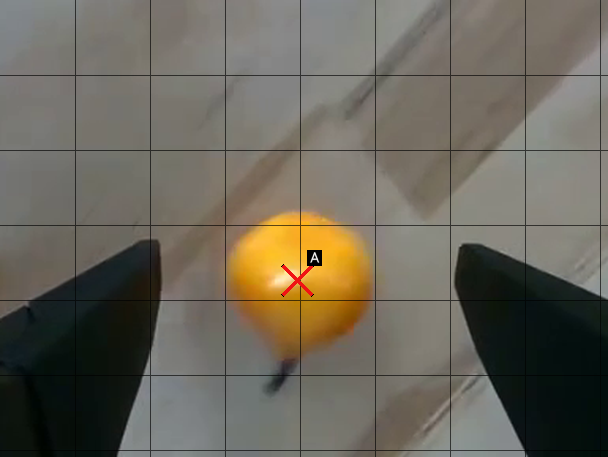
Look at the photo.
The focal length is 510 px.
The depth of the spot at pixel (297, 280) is 102 mm.
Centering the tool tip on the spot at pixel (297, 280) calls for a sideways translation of 3 mm left.
